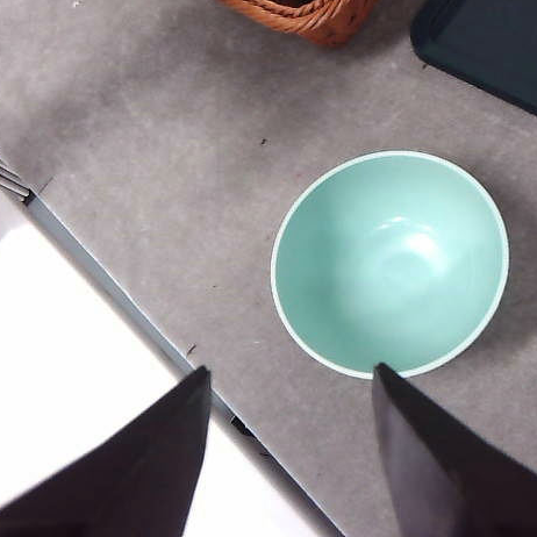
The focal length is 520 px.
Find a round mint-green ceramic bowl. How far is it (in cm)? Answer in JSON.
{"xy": [391, 262], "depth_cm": 31.7}
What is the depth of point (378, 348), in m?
0.287
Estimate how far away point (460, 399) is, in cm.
28.1
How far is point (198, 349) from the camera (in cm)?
35.0
